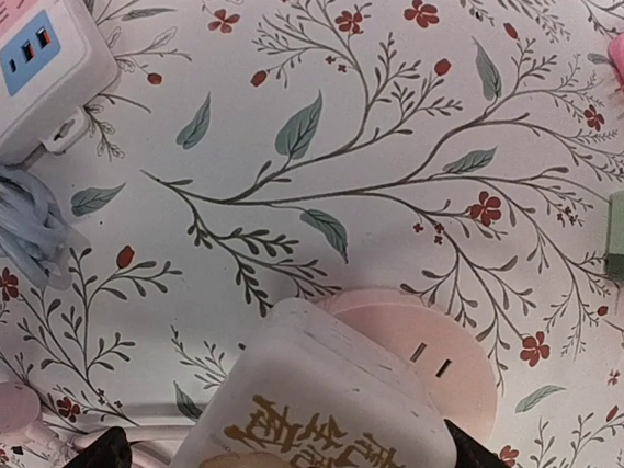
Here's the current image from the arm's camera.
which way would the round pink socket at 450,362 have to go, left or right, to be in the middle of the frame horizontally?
left
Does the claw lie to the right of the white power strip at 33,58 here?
Yep.
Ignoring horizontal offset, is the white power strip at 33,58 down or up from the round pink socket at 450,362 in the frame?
up
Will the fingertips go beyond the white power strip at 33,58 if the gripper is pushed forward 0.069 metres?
Nope.
